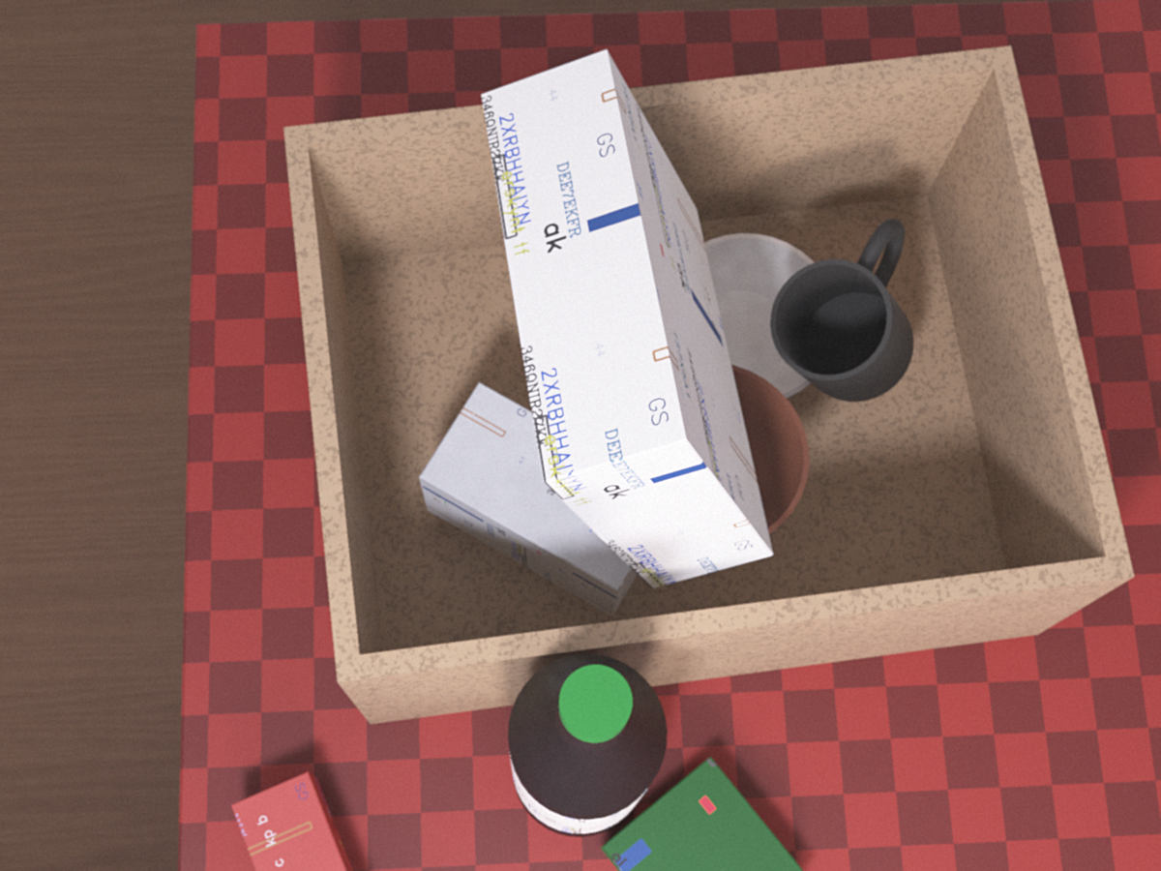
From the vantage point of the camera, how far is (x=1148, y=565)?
1.026m

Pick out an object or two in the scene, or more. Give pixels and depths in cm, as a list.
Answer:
- mug (847, 321): 100.9 cm

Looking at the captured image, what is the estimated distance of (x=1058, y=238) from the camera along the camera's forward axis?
1.085 m

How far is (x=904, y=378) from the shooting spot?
41.43 inches

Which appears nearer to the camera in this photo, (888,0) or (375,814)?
(375,814)

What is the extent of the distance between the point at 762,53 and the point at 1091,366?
0.295m

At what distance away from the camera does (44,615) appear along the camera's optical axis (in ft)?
5.834

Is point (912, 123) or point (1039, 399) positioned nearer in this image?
point (1039, 399)

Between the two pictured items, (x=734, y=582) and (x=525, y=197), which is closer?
(x=525, y=197)

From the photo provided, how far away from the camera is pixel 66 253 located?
6.213 ft

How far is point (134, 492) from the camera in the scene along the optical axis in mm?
1818

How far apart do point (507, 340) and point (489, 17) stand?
228 mm

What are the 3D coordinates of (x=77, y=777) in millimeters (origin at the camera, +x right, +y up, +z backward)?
(-514, -350, -1732)

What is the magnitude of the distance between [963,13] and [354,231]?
17.20 inches

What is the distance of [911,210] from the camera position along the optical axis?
1085 mm

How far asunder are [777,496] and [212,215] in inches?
16.28

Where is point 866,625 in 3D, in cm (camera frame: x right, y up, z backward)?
(14.9, -9.9, -88.4)

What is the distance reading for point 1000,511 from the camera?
1015 mm
